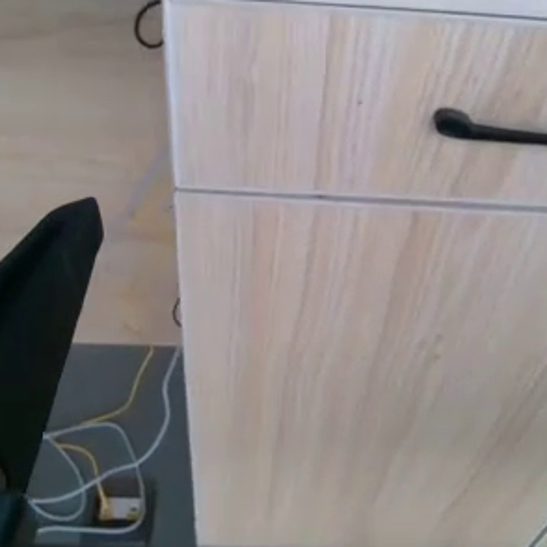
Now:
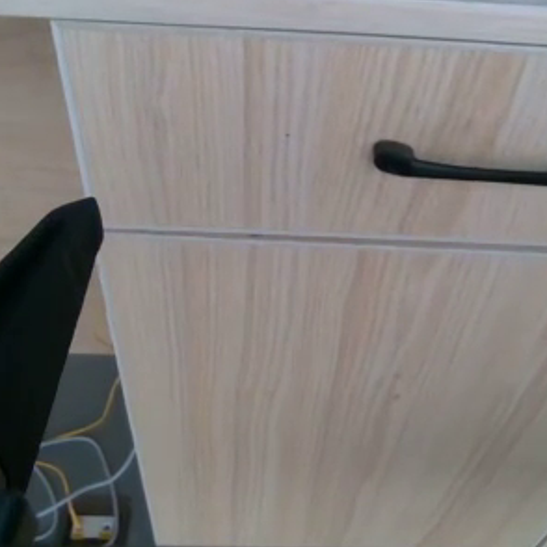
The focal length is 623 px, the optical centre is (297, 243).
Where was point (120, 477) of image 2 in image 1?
[146, 460]
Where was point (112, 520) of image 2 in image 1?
[139, 501]
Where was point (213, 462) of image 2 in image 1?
[258, 424]
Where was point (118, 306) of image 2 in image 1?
[189, 265]
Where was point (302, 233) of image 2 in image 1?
[363, 195]
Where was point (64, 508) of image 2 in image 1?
[92, 490]
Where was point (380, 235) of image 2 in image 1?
[433, 197]
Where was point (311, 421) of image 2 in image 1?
[354, 382]
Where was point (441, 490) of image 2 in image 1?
[470, 454]
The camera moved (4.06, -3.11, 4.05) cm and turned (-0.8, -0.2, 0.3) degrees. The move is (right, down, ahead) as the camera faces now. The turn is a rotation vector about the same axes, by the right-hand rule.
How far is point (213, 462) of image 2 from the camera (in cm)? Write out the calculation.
In image 1: (258, 424)
Lens distortion: small
Corrected for the turn = (258, 424) rotated by (0.8, 0.2, -0.3) degrees = (261, 415)
Disparity in x = 261 - 213 = 48 px
Pixels from centre = 261 - 297 = -36 px
Depth = (focal length · move right - pixels from centre · move ahead) / disparity = (623 · 4.06 - (-36) · 4.05) / 48 = (2529.38 - (-145.8)) / 48 = 2675.18 / 48 = 55.7 cm
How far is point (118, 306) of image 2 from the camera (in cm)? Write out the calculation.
In image 1: (189, 265)
Lens distortion: small
Corrected for the turn = (189, 265) rotated by (0.8, 0.2, -0.3) degrees = (191, 257)
Disparity in x = 191 - 118 = 73 px
Pixels from centre = 191 - 297 = -106 px
Depth = (focal length · move right - pixels from centre · move ahead) / disparity = (623 · 4.06 - (-106) · 4.05) / 73 = (2529.38 - (-429.3)) / 73 = 2958.68 / 73 = 40.5 cm
